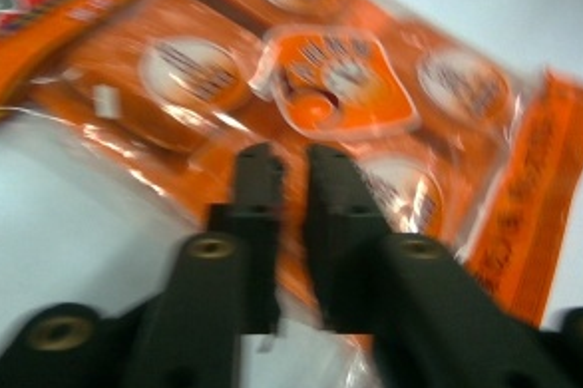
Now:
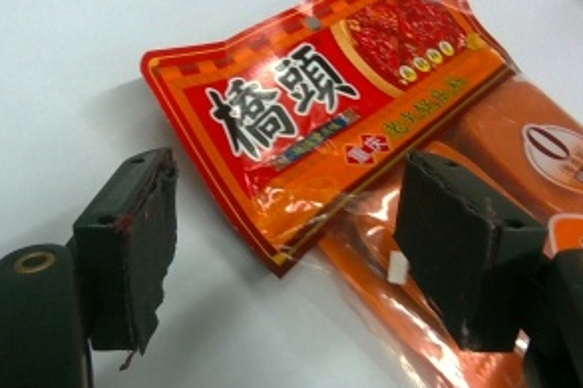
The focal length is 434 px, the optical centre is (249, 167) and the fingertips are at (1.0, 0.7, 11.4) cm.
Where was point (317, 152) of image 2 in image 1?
[41, 20]
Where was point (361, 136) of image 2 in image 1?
out of view
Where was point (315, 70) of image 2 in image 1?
out of view
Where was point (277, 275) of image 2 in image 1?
out of view
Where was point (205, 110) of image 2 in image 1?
out of view
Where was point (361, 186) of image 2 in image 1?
[79, 38]
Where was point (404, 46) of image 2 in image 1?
out of view
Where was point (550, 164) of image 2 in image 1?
out of view
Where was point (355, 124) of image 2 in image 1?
out of view
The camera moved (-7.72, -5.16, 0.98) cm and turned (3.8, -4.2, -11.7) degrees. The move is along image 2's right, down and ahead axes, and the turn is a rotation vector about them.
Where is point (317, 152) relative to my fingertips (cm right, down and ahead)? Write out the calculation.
Match in image 1: (41, 20)
Lens distortion: small
Corrected for the turn = (41, 20) rotated by (-3.8, 4.2, 11.7) degrees = (112, 21)
Shift in x = 112 − 317 = -205 px
Pixels from centre = 112 − 249 = -137 px
Depth = (focal length × move right − pixels from centre × move ahead) ÷ shift = (434 × (-7.72) − (-137) × 0.98) ÷ (-205) = (-3350.48 − (-134.26)) ÷ (-205) = -3216.22 ÷ (-205) = 15.7 cm
Right of the camera = (x − centre x) × depth ÷ focal length = (317 − 249) × 15.7 ÷ 434 = 2.5 cm
Down from the camera = (y − centre y) × depth ÷ focal length = (152 − 167) × 15.7 ÷ 434 = -0.5 cm
Offset = (right, down, depth) − fingertips = (2.5, -0.5, 15.7) − (1.0, 0.7, 11.4) = (1.5, -1.2, 4.3) cm
Between the fingers? no
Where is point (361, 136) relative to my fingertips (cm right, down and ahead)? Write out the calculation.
Match in image 1: out of view, so can't triangulate
Estimated depth ≈ 16.6 cm
Right of the camera = (x − centre x) × depth ÷ focal length = (361 − 249) × 16.6 ÷ 434 = 4.3 cm
Down from the camera = (y − centre y) × depth ÷ focal length = (136 − 167) × 16.6 ÷ 434 = -1.2 cm
Offset = (right, down, depth) − fingertips = (4.3, -1.2, 16.6) − (1.0, 0.7, 11.4) = (3.3, -1.9, 5.2) cm
Between the fingers? no
